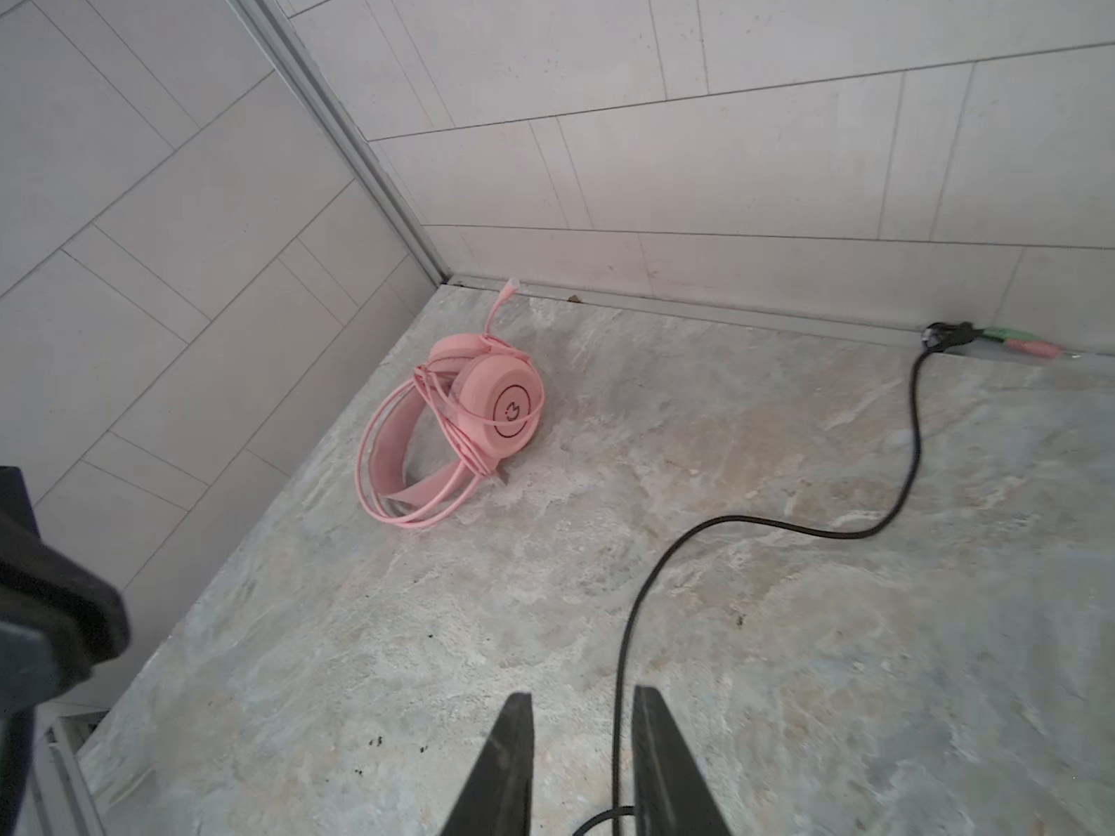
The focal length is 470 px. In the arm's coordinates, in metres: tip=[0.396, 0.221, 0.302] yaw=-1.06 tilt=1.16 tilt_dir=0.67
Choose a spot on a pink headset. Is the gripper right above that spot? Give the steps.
Pink headset: at (502, 406)
Going straight down, the gripper lands at: (732, 800)
Error right in the image ≈ -0.152 m
Error up in the image ≈ 0.297 m
Image right, in the arm's axes = (cos(yaw), sin(yaw)) = (cos(-1.06), sin(-1.06)) = (0.489, -0.872)
Image up, in the arm's axes = (-sin(yaw), cos(yaw)) = (0.872, 0.489)
Move = error right × image right + error up × image up = -0.152 × (0.489, -0.872) + 0.297 × (0.872, 0.489) = (0.185, 0.278) m
Goal = tip + move = (0.396, 0.221) + (0.185, 0.278) = (0.581, 0.499) m
Length of the move = √(0.185² + 0.278²) = 0.334 m
Lined up (within 0.02 m)? 0.334 ≥ 0.02, so no
